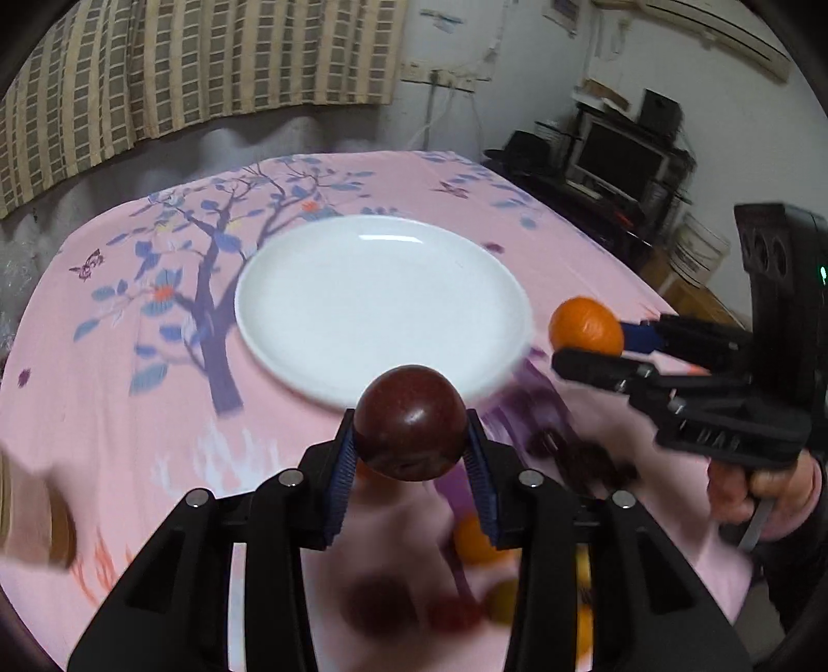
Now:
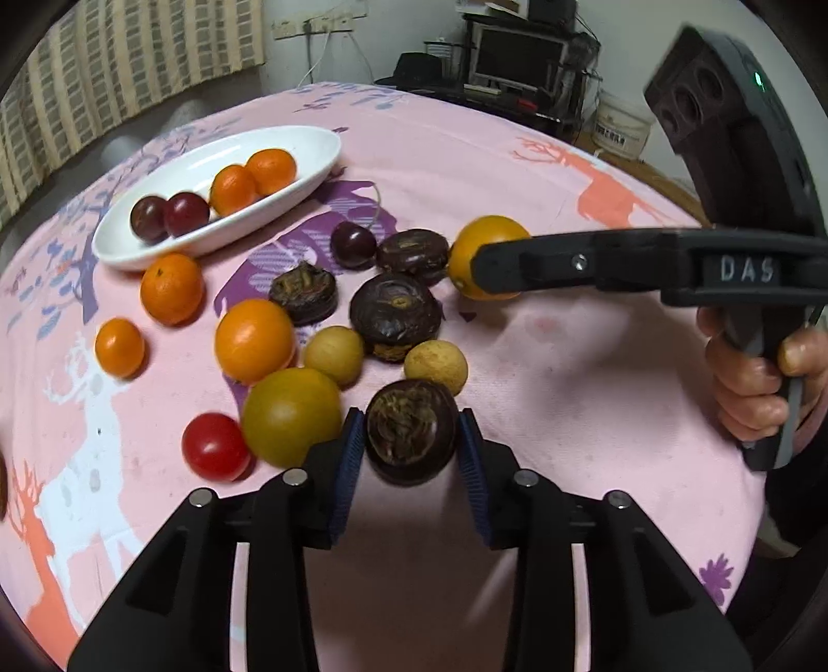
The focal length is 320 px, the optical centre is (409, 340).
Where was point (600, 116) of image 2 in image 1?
[681, 239]
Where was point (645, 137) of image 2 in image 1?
[715, 267]
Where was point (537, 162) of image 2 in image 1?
hidden
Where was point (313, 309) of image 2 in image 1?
hidden
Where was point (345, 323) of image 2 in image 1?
hidden
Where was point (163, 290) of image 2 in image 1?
hidden
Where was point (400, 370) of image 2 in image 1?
hidden
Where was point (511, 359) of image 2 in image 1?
hidden
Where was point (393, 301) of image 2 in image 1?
hidden
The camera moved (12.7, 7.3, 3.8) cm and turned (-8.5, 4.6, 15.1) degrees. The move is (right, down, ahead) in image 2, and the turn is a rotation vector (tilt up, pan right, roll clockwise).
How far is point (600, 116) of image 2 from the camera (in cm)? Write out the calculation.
Same point in image 1: (681, 239)
Lens distortion: too large to triangulate
Depth by eye ≈ 87.0 cm
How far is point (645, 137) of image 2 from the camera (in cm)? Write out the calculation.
Same point in image 1: (715, 267)
Lens distortion: too large to triangulate
Depth by eye ≈ 82.8 cm
